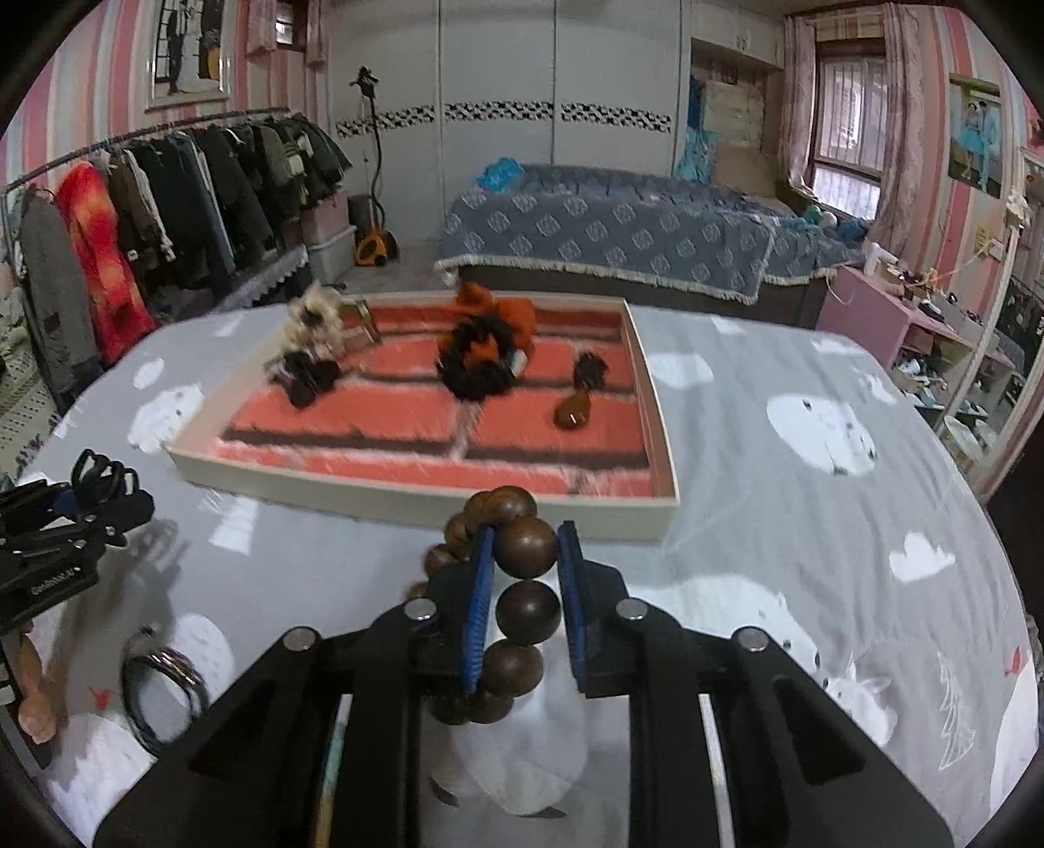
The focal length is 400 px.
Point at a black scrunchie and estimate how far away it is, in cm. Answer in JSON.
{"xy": [480, 381], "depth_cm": 29.0}
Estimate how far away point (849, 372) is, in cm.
32.4
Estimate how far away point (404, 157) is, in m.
2.739
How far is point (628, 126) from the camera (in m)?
2.519
